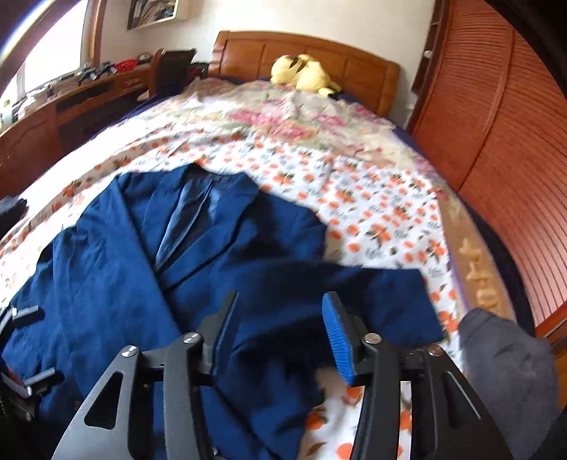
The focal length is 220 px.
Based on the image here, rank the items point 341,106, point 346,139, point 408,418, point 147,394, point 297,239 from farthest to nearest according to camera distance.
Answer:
point 341,106, point 346,139, point 297,239, point 408,418, point 147,394

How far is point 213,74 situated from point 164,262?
1.67 meters

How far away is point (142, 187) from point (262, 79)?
134.2 centimetres

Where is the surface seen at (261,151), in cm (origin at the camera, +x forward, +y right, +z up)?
(55.0, -5.6, 24.4)

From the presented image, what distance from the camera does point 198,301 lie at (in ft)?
0.76

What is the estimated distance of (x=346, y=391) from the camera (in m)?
0.20

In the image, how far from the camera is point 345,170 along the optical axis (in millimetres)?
531

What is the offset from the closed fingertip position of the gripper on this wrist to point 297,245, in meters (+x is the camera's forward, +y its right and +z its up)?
(0.190, 0.020, 0.037)

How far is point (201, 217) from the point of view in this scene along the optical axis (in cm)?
32.9

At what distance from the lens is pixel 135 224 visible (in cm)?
30.9

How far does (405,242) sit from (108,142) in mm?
866

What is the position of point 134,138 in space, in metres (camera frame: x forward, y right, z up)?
(0.518, -0.447, 0.322)

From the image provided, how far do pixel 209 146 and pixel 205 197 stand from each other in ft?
0.89

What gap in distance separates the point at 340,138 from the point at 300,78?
0.81 m

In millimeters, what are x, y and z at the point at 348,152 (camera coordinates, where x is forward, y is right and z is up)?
(643, 204, 289)

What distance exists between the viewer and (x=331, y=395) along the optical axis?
193 millimetres

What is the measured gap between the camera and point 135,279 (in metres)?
0.23

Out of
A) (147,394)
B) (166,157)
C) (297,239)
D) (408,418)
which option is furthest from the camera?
(166,157)

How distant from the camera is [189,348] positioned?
6.5cm

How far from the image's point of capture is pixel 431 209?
435 mm

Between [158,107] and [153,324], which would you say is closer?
[153,324]

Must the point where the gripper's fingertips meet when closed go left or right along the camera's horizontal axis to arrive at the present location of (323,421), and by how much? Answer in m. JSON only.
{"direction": "right", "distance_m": 0.038}

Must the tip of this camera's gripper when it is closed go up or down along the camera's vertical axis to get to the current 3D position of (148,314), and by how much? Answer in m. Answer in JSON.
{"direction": "down", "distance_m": 0.038}

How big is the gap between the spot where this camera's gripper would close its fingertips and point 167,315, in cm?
15.4

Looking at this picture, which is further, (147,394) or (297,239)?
(297,239)

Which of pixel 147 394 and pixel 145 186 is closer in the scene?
pixel 147 394

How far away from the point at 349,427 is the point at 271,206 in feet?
1.07
